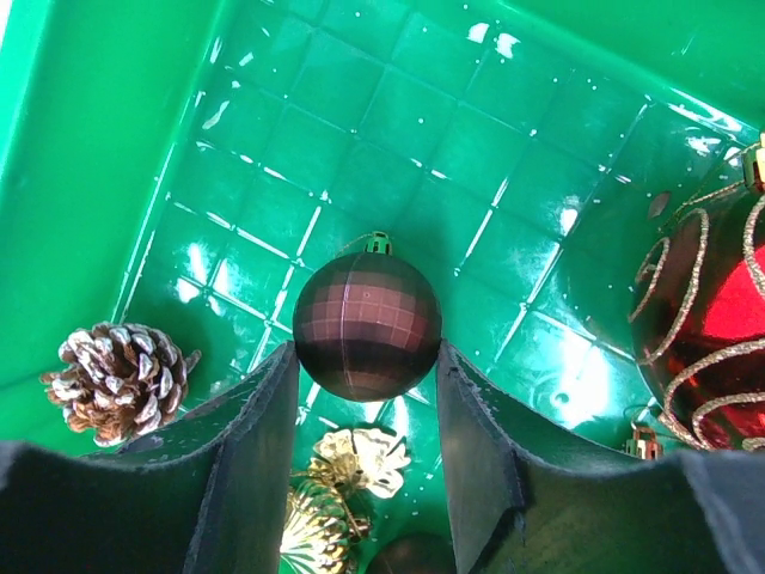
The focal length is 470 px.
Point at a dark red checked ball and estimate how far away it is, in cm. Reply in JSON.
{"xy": [367, 325], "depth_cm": 12.9}
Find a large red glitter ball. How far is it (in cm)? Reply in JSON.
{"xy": [711, 299], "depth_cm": 10.4}
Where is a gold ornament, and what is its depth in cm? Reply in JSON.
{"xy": [329, 490], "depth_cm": 17.7}
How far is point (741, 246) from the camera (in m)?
0.10
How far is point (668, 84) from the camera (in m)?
0.15
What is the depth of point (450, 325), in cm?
17.2
